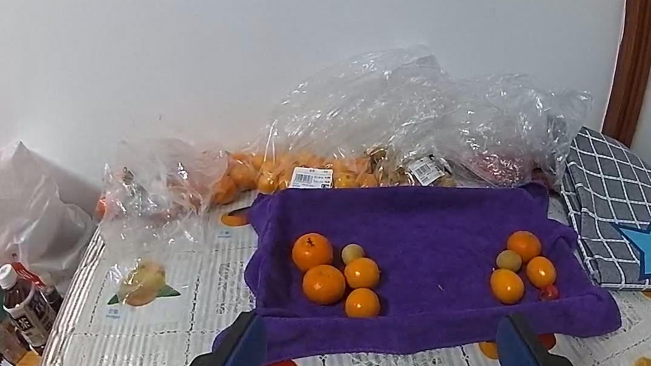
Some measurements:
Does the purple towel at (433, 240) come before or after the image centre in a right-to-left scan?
before
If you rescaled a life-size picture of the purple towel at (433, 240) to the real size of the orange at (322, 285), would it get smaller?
yes
